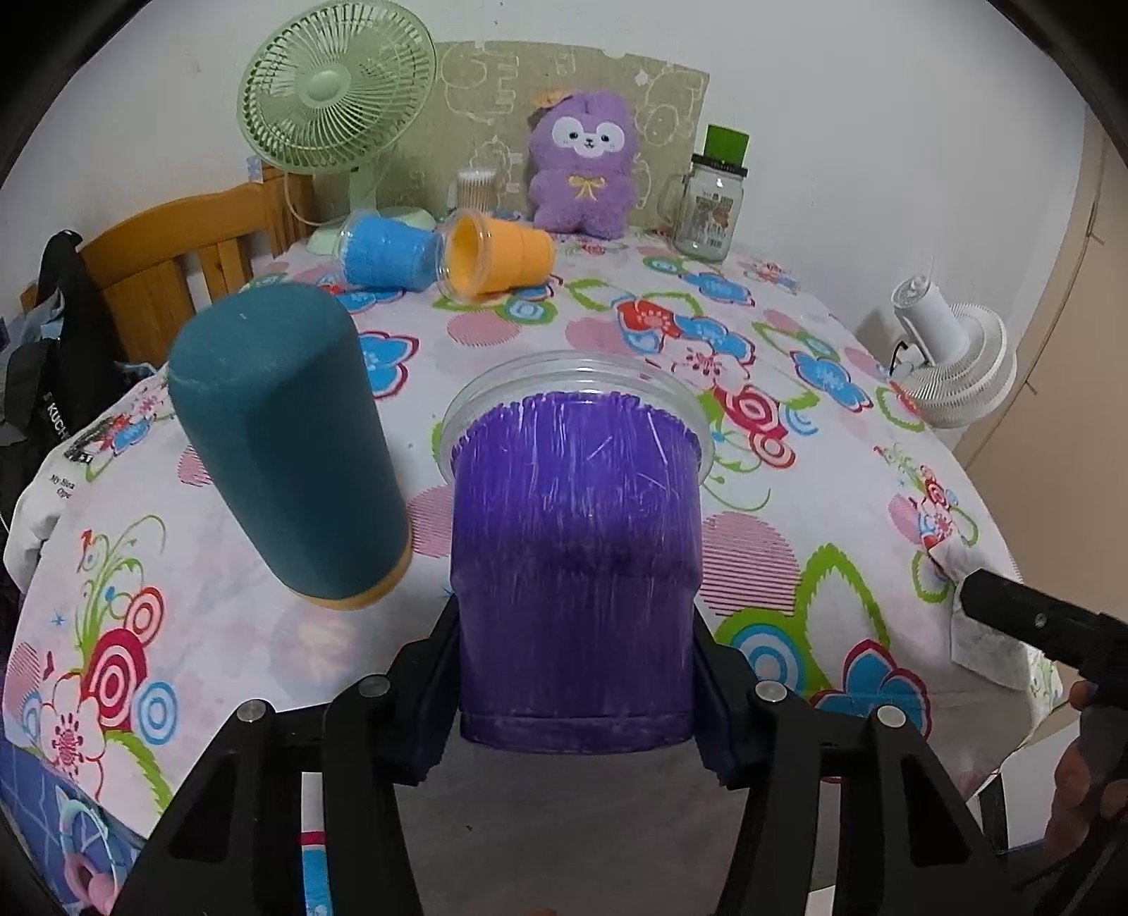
distance from the purple plush toy located at [585, 144] to the orange cup located at [487, 256] is roughly 12 in
The estimated depth of the orange cup located at [487, 256] from the camera is 11 in.
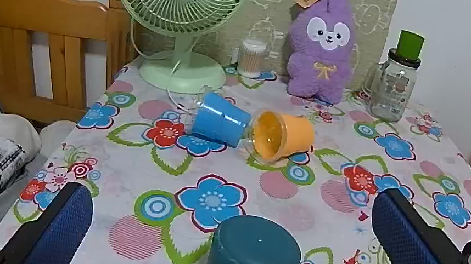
distance from the purple plush rabbit located at [323, 31] to the blue cup located at [219, 120] is roughly 12 in
The estimated depth of the orange cup located at [280, 135] from the camera is 19 in.
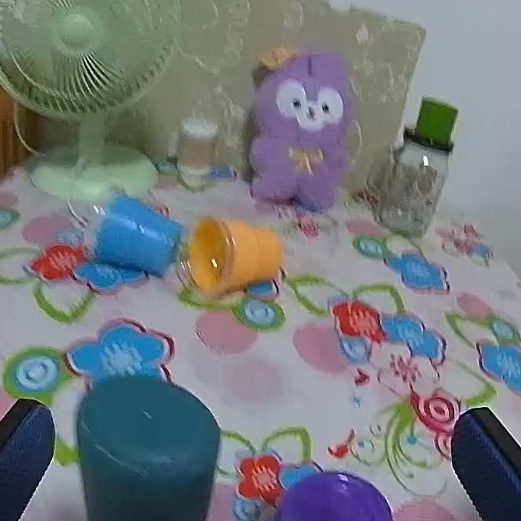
distance from the green fan located at [82, 15] to the blue cup located at [134, 237] is roughly 9 in
The estimated depth of the green fan from the camera is 16 in.
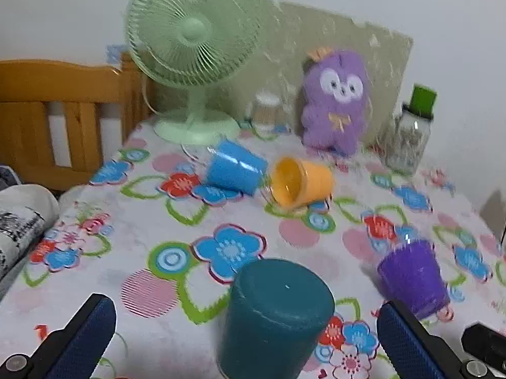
distance from the green fan located at [194, 17] to the orange cup located at [299, 183] is roughly 11 in
The estimated depth of the blue cup located at [237, 169] from the camera is 17 in.
